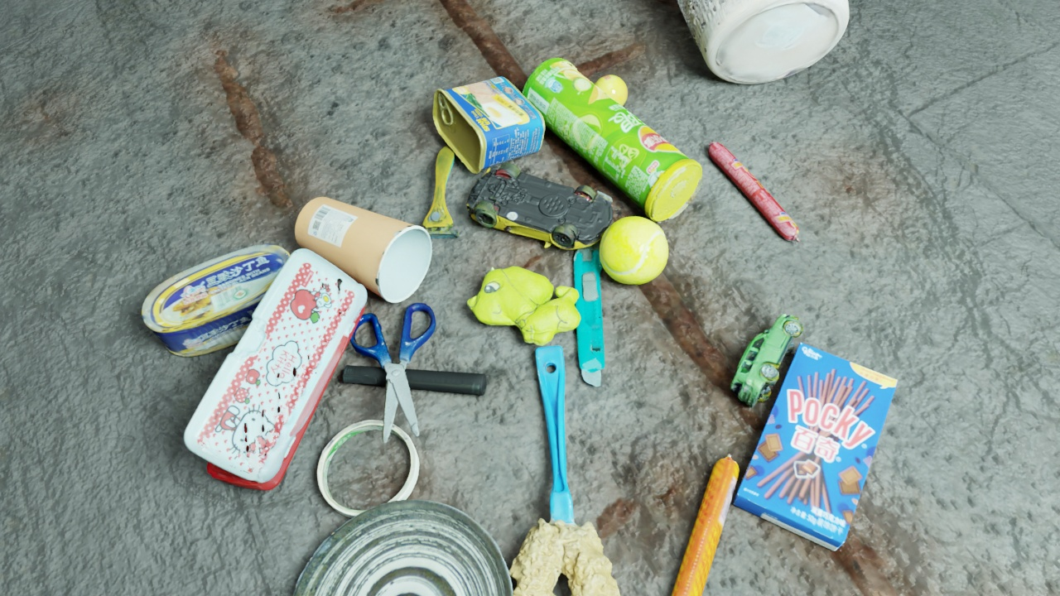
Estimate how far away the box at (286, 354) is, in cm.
65.6
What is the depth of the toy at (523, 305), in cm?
71.9
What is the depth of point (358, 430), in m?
0.644
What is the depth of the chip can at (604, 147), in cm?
80.0
